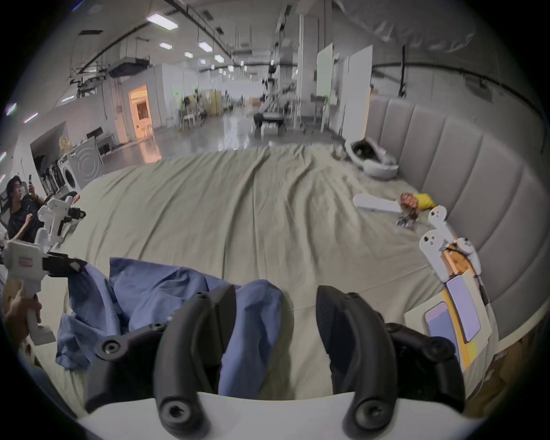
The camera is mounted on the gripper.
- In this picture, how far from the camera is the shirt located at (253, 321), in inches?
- 7.0 inches
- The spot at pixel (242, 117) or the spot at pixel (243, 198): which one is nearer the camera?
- The spot at pixel (243, 198)
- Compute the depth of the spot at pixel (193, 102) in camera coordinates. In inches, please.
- 180.1 inches
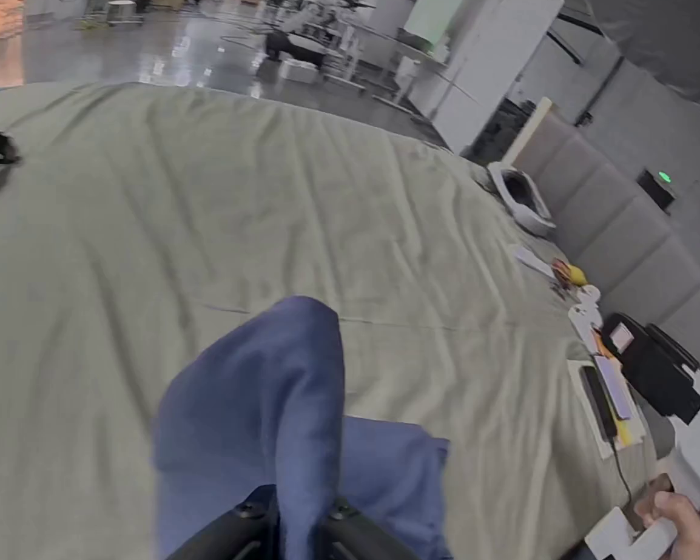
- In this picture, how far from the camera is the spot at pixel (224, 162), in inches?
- 21.1 inches
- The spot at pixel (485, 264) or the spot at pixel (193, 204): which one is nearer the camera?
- The spot at pixel (193, 204)
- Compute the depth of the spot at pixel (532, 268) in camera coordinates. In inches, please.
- 31.1 inches
